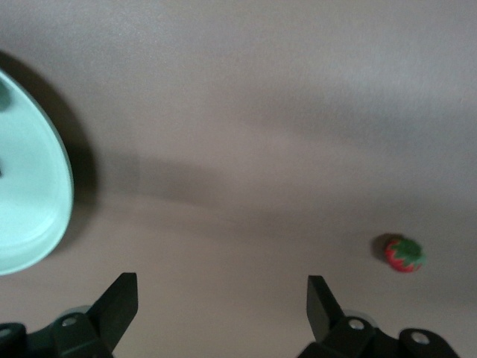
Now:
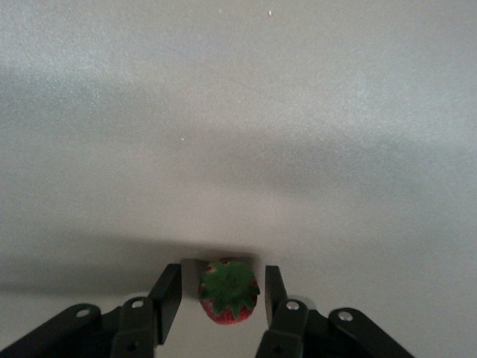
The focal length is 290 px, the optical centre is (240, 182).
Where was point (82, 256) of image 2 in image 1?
[318, 230]
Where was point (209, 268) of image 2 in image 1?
[393, 241]
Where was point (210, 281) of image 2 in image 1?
[396, 249]
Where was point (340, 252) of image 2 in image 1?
[464, 236]
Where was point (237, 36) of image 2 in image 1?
[436, 114]
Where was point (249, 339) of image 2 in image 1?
[397, 282]
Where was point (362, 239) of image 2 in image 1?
out of view
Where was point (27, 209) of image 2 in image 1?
[296, 204]
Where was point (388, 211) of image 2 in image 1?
out of view
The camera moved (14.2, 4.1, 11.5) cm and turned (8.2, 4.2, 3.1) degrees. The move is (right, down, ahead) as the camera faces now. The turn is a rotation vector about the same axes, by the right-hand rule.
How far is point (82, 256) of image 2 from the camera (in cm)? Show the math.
In image 1: (318, 230)
Lens distortion: small
Corrected for the turn = (318, 230) rotated by (-8.2, -4.2, -3.1) degrees = (301, 269)
Shift in x = 301 − 82 = 219 px
Pixels from centre = 301 − 240 = 61 px
Depth = (focal length × move right − pixels from centre × move ahead) / shift = (290 × 14.2 − 61 × 11.5) / 219 = (4118 − 701.5) / 219 = 3416.5 / 219 = 15.6 cm
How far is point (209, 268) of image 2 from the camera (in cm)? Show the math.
In image 1: (393, 241)
Lens distortion: small
Corrected for the turn = (393, 241) rotated by (-8.2, -4.2, -3.1) degrees = (376, 275)
Shift in x = 376 − 209 = 167 px
Pixels from centre = 376 − 240 = 136 px
Depth = (focal length × move right − pixels from centre × move ahead) / shift = (290 × 14.2 − 136 × 11.5) / 167 = (4118 − 1564) / 167 = 2554 / 167 = 15.3 cm
